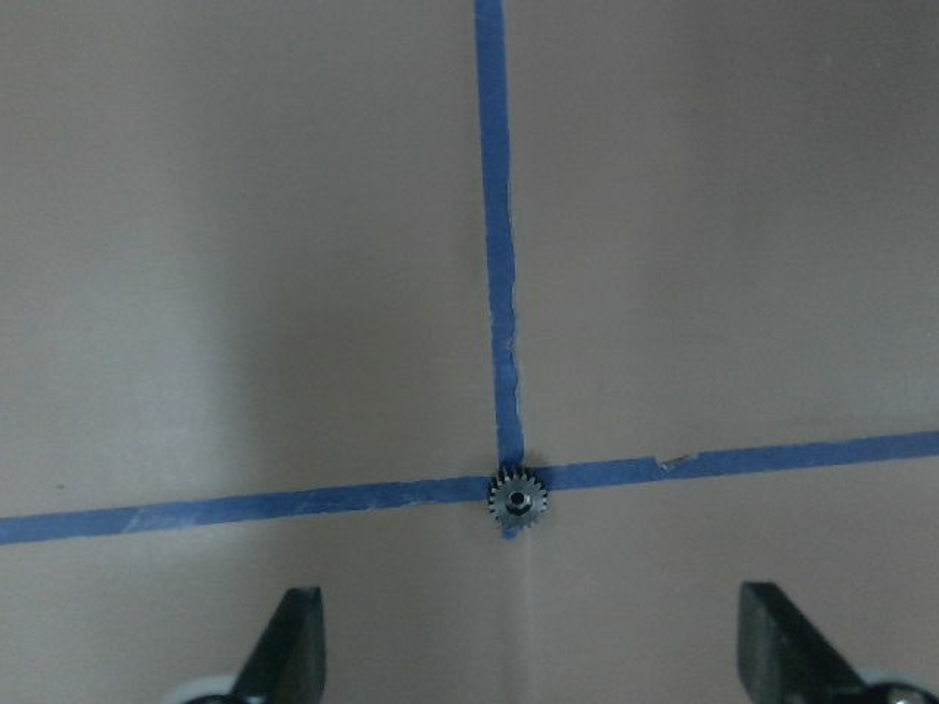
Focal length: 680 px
> Distance from the end of the fingers to the gear, please. Roughly is fine.
about 9 centimeters
